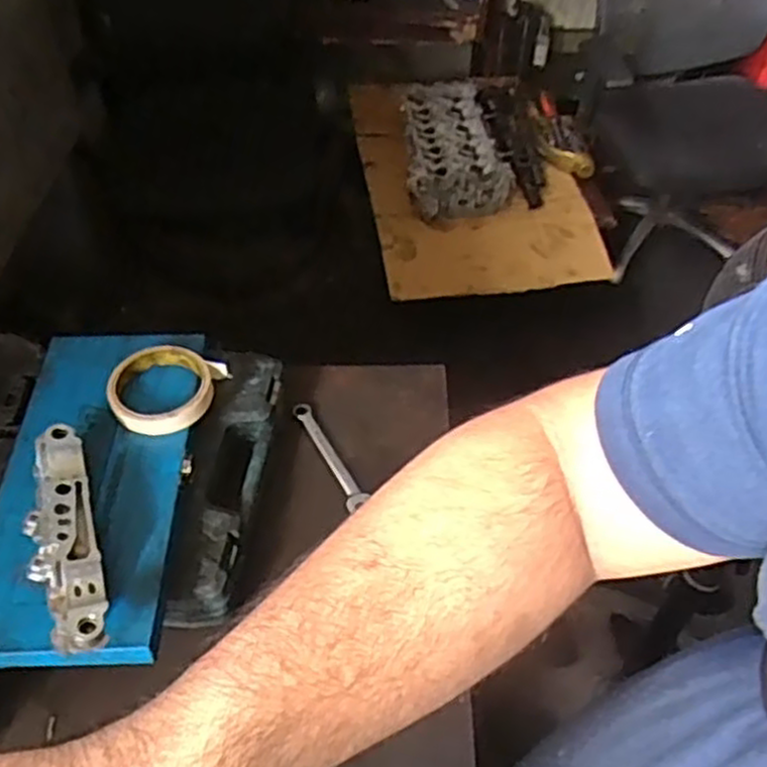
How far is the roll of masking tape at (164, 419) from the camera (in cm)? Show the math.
Endpoints: (108, 378), (228, 378)
Real span ≈ 10.9 cm
Span in the image = 228 - 108 = 120 px
Focal length ≈ 760 px
Depth = focal length · real span / span in the image = 760 · 10.9 / 120 = 69.0 cm
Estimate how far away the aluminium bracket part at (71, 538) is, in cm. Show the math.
Endpoints: (45, 430), (82, 652)
Real span ≈ 16.9 cm
Span in the image = √((82 - 45)² + (652 - 430)²) = 225 px
Depth = focal length · real span / span in the image = 760 · 16.9 / 225 = 57.1 cm
